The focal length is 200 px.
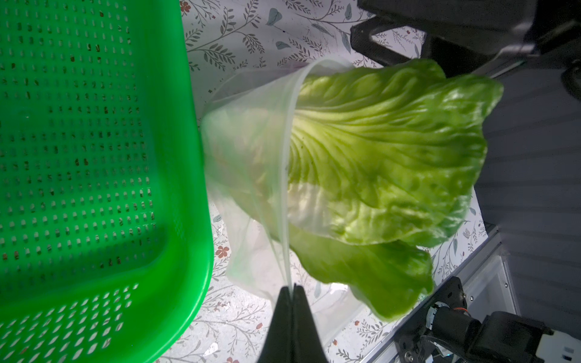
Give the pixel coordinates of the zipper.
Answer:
(286, 188)

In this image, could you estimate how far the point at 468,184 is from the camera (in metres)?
0.094

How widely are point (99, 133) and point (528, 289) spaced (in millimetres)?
887

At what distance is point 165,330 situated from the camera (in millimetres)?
142

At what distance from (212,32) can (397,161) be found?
275mm

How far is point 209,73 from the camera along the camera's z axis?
0.827ft

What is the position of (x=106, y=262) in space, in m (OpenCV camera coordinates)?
(-0.178, 0.073, 0.197)

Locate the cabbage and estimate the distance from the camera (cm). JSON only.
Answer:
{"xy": [377, 150], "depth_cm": 10.2}

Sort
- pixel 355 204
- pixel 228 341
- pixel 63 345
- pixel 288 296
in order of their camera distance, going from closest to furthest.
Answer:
pixel 288 296 → pixel 355 204 → pixel 63 345 → pixel 228 341

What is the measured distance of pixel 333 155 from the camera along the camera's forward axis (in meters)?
0.109

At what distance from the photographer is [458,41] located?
0.101m

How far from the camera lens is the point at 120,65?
0.212 metres

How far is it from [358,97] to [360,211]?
5.6 centimetres

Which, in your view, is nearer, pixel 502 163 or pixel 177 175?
pixel 177 175

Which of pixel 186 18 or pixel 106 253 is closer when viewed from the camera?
pixel 106 253

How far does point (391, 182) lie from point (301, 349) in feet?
0.249

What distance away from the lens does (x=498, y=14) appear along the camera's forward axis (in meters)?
0.090

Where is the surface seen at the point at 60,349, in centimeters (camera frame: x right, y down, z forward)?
(-15.8, 10.8, 14.0)

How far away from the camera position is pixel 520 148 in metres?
0.441
